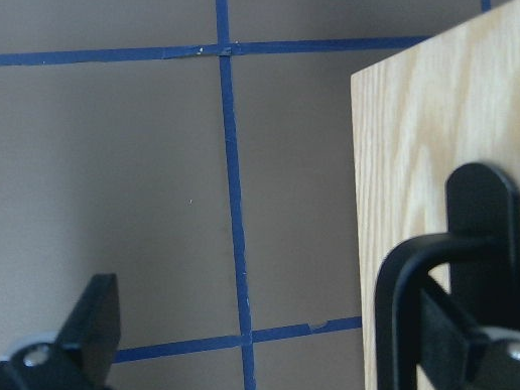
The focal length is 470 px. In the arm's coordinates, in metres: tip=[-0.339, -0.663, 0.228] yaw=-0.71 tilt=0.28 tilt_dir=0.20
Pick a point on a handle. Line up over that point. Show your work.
Handle: pixel (398, 336)
Going straight down, the gripper lands at: (197, 225)
Offset right in the picture ~ 0.035 m
Offset up in the picture ~ -0.010 m
Picture right, in the arm's axes = (cos(yaw), sin(yaw)) = (cos(-0.71), sin(-0.71)) = (0.758, -0.652)
Picture up, in the arm's axes = (-sin(yaw), cos(yaw)) = (0.652, 0.758)
Move = offset right * picture right + offset up * picture up = 0.035 * (0.758, -0.652) + (-0.010) * (0.652, 0.758) = (0.020, -0.030) m
Goal = tip + move = (-0.339, -0.663) + (0.020, -0.030) = (-0.319, -0.693) m
Distance to move = sqrt(0.020**2 + (-0.030)**2) = 0.036 m
Already lined up (within 0.02 m)? 0.036 >= 0.02, so no
